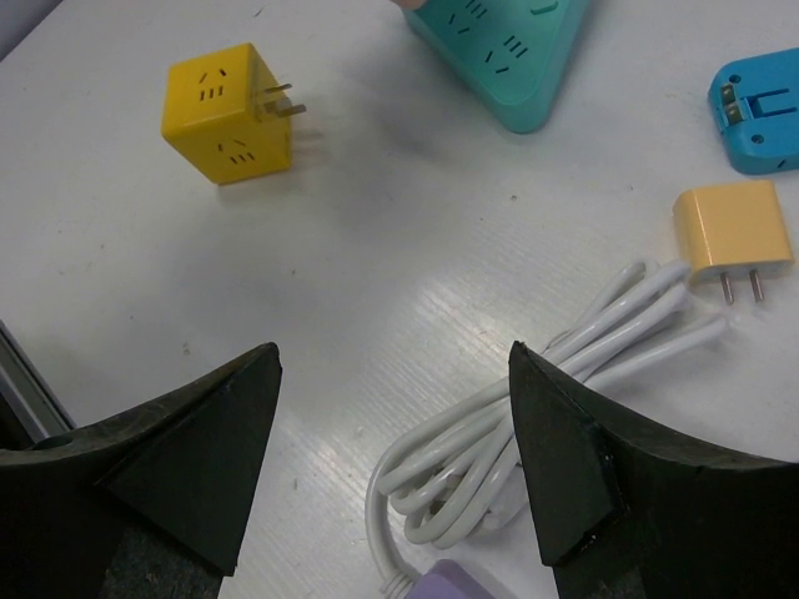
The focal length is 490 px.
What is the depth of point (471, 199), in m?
0.296
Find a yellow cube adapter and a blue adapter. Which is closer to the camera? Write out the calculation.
Yellow cube adapter: at (229, 112), depth ≈ 28.7 cm
Blue adapter: at (755, 90), depth ≈ 25.9 cm
Depths: 25.9 < 28.7
Answer: blue adapter
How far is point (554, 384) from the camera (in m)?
0.109
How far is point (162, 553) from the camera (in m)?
0.081
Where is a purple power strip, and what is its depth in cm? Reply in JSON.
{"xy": [447, 580], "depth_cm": 20.5}
